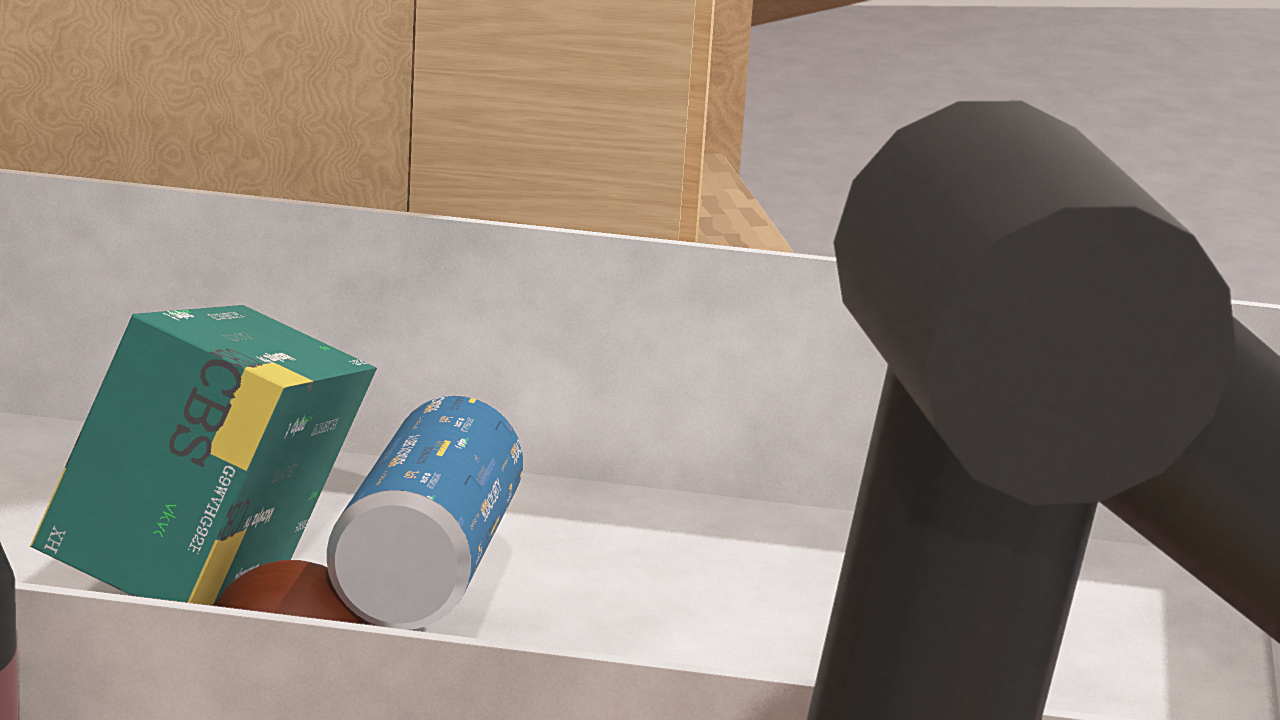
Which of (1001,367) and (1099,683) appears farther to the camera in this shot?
(1099,683)

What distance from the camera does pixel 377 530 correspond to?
3.505 ft

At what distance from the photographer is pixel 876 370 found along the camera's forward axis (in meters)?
1.30

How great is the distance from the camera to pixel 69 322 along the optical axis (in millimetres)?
1354

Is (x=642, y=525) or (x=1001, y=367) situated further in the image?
(x=642, y=525)

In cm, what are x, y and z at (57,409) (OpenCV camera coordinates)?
(-26.8, 2.3, 137.1)

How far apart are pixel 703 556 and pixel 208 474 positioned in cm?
27.9

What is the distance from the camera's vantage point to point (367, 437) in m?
1.35

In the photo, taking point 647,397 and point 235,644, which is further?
point 647,397

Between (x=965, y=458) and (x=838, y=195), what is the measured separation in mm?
4051

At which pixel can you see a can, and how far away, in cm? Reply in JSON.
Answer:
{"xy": [425, 513], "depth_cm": 106.5}

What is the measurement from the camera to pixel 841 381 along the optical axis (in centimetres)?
131.0

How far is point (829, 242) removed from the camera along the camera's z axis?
4.45m

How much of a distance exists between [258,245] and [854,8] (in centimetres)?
448.6

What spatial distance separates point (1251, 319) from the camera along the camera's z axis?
127.2 cm

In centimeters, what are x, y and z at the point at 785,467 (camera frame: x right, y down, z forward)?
(6.5, 4.8, 132.8)

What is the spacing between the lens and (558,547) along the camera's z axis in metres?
1.28

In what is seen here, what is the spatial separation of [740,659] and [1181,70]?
442.3 cm
